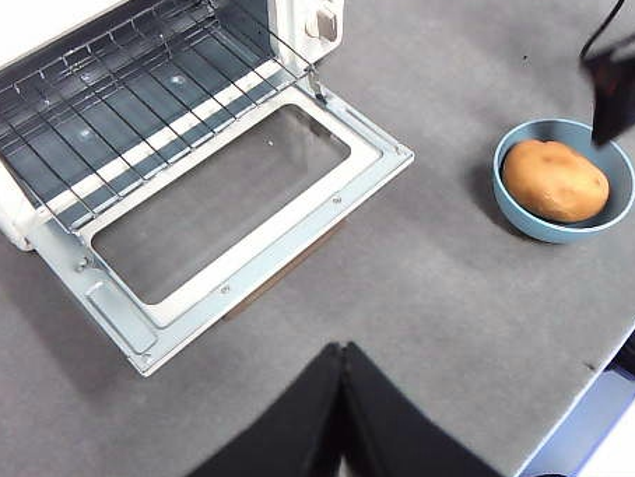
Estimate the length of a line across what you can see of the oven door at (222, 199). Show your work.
Real size: about 29.2 cm
Edge pixels: (84, 308), (346, 102)
Size in the image = sqrt((346 - 84)^2 + (308 - 102)^2) = 333 px
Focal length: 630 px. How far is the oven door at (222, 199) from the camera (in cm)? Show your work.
Distance = focal length * real size / size in the image = 630 * 29.2 / 333 = 55.2 cm
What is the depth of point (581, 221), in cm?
56.2
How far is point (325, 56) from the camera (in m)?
0.683
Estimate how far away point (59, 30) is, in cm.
40.3
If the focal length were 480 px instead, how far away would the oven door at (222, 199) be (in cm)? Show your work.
Distance = focal length * real size / size in the image = 480 * 29.2 / 333 = 42.1 cm
